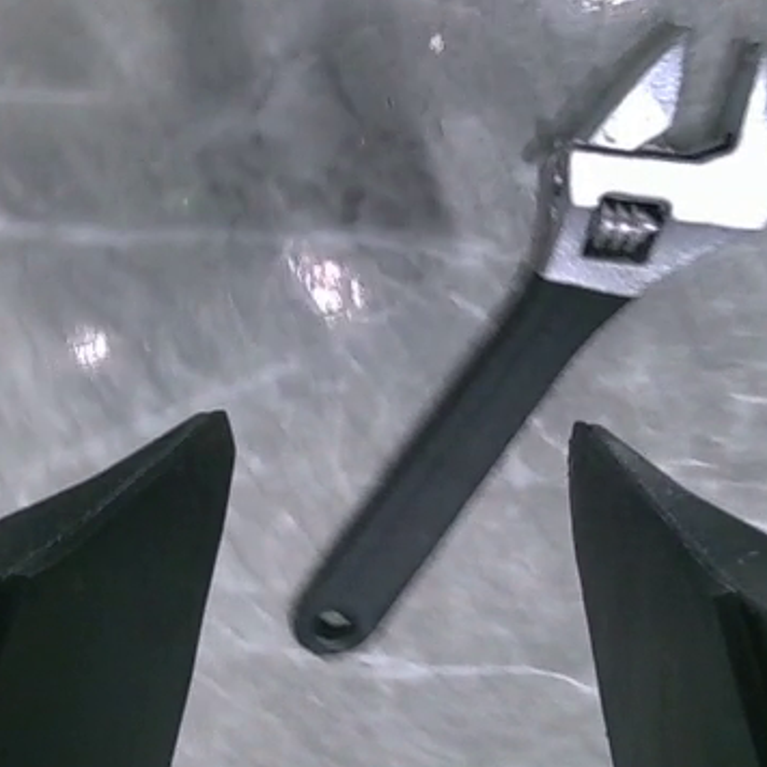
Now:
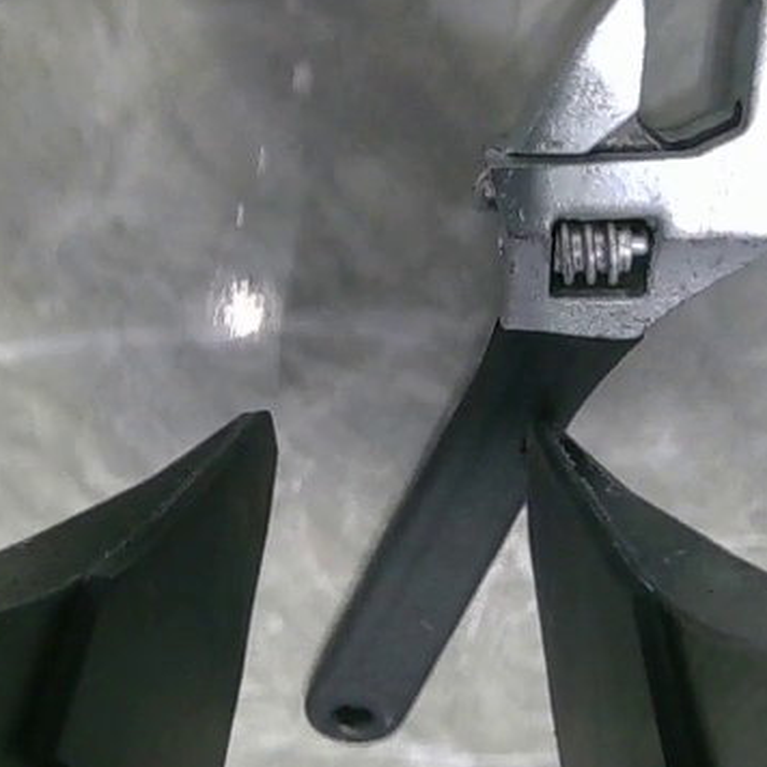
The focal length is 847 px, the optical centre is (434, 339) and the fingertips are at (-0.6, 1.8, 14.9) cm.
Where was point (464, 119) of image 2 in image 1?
[546, 95]
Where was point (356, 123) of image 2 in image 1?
[468, 85]
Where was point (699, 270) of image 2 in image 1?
[686, 247]
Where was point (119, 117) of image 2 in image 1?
[286, 51]
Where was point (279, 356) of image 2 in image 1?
[358, 267]
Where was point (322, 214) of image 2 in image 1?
[424, 152]
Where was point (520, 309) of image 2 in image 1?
[557, 263]
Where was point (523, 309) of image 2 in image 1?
[560, 264]
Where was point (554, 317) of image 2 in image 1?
[581, 273]
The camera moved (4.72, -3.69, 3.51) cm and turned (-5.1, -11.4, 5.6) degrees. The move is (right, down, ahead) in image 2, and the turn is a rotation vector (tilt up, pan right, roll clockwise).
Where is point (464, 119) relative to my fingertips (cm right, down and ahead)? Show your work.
In image 1: (546, 95)
Lens distortion: small
With the camera's turn undone = (546, 95) rotated by (5.1, 11.4, -5.6) degrees = (700, -22)
Parallax in x = 700 - 464 = 236 px
Pixels from centre = 700 - 434 = 266 px
Depth = (focal length * move right - pixels from centre * move ahead) / parallax = (847 * 4.72 - 266 * 3.51) / 236 = (3997.84 - 933.66) / 236 = 3064.18 / 236 = 13.0 cm
Right of the camera = (x - centre x) * depth / focal length = (464 - 434) * 13.0 / 847 = 0.5 cm
Down from the camera = (y - centre y) * depth / focal length = (119 - 339) * 13.0 / 847 = -3.4 cm
Offset = (right, down, depth) - fingertips = (0.5, -3.4, 13.0) - (-0.6, 1.8, 14.9) = (1.1, -5.2, -1.9) cm
Between the fingers? no
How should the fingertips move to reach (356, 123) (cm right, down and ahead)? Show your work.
In image 1: (468, 85)
Lens distortion: small
With the camera's turn undone = (468, 85) rotated by (5.1, 11.4, -5.6) degrees = (614, -18)
Parallax in x = 614 - 356 = 258 px
Pixels from centre = 614 - 434 = 180 px
Depth = (focal length * move right - pixels from centre * move ahead) / parallax = (847 * 4.72 - 180 * 3.51) / 258 = (3997.84 - 631.8) / 258 = 3366.04 / 258 = 13.0 cm
Right of the camera = (x - centre x) * depth / focal length = (356 - 434) * 13.0 / 847 = -1.2 cm
Down from the camera = (y - centre y) * depth / focal length = (123 - 339) * 13.0 / 847 = -3.3 cm
Offset = (right, down, depth) - fingertips = (-1.2, -3.3, 13.0) - (-0.6, 1.8, 14.9) = (-0.6, -5.1, -1.9) cm
Between the fingers? no
